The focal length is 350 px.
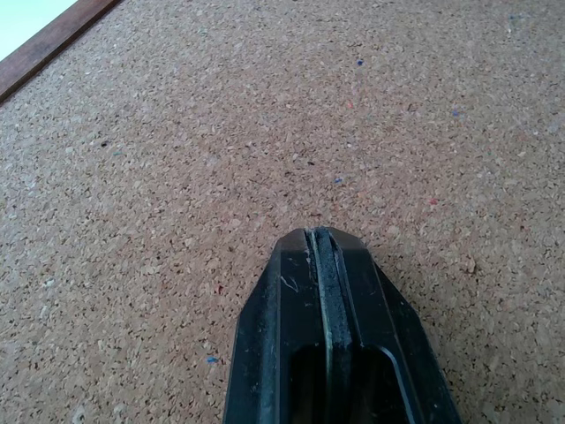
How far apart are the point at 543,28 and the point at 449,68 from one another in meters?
0.053

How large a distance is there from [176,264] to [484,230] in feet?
0.322

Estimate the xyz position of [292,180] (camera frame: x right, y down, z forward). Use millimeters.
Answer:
(4, -12, 123)

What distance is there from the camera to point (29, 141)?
5.45 inches

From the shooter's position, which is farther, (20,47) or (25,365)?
(20,47)

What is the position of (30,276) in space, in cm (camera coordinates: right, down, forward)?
(-8.1, 2.0, 11.0)

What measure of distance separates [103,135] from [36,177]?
2.9 cm

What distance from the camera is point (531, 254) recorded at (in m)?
0.105

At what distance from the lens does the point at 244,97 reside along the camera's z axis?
14.3 centimetres

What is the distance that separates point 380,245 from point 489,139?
0.062 m

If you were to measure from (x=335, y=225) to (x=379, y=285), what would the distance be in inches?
1.80

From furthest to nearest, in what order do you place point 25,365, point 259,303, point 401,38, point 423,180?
point 401,38
point 423,180
point 25,365
point 259,303

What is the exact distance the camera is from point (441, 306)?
99 mm

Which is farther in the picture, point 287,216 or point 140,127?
point 140,127

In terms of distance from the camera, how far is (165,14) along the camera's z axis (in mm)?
175

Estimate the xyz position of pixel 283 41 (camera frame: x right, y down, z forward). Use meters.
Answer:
(0.001, -0.079, 0.160)

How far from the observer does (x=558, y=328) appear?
0.095 metres

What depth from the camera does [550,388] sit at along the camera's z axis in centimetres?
8.8

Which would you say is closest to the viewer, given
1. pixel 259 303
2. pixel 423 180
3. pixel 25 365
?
pixel 259 303

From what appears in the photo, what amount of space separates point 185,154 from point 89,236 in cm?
4.4

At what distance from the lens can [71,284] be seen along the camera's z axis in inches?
4.24

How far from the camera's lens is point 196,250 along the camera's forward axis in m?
0.111
